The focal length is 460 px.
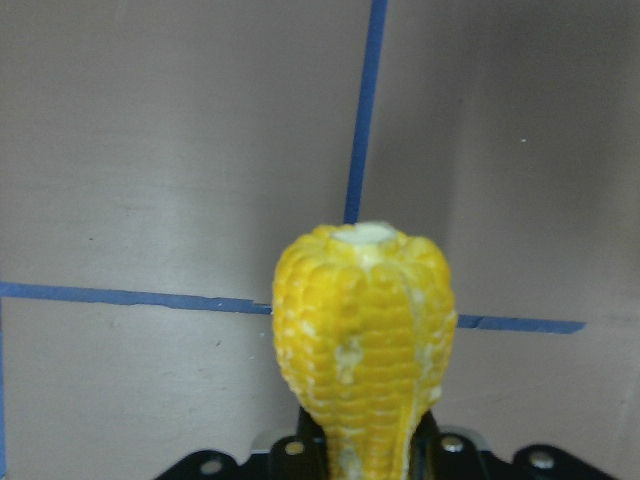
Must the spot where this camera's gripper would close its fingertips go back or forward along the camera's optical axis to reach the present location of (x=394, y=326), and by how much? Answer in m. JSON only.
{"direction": "back", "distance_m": 0.042}

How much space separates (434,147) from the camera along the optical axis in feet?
1.085

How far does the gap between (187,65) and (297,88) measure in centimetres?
7.4

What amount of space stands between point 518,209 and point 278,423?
248 mm

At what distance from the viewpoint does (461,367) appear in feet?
1.209

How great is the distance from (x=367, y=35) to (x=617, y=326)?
0.299 meters

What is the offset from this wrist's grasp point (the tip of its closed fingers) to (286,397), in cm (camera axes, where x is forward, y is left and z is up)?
(20.3, 4.2, -6.6)

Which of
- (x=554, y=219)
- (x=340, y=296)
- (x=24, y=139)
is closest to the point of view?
(x=340, y=296)

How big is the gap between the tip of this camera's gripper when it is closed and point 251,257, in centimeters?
19.4

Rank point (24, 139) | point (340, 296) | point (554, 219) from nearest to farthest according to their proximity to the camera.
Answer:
point (340, 296) < point (24, 139) < point (554, 219)

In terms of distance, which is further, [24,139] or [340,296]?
[24,139]

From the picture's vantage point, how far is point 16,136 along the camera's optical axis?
307mm

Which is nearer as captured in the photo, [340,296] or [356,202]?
[340,296]

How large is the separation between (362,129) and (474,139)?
0.081 m

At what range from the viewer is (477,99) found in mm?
325

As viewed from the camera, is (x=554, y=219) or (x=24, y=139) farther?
(x=554, y=219)

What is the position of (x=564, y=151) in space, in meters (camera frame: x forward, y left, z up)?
(0.338, -0.176, 0.064)

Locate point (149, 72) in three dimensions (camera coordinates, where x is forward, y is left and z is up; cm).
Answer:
(30.5, 11.5, 11.0)

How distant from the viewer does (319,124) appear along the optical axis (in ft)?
1.053

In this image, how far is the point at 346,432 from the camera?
122 millimetres

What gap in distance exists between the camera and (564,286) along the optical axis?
361 millimetres

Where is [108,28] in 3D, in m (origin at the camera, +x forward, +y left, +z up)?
(0.298, 0.139, 0.136)

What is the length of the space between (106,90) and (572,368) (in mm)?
408

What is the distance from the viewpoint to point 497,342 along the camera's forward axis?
36.6 centimetres

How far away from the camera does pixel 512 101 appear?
0.327 m

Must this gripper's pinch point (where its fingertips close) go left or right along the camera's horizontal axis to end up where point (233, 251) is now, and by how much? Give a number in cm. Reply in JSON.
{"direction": "left", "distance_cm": 7.8}

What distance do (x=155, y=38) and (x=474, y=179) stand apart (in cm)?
23.9
